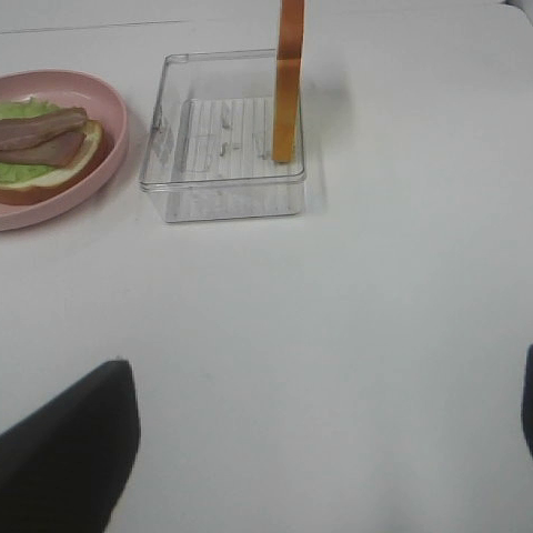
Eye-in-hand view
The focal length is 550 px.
The bread slice located at [31, 191] sideways from the fingers: how far? Tell me briefly.

Probably 23.8 centimeters to the left.

How much distance separates the camera from the bread slice located at [31, 191]? Tell me briefly.

Roughly 47.2 centimeters.

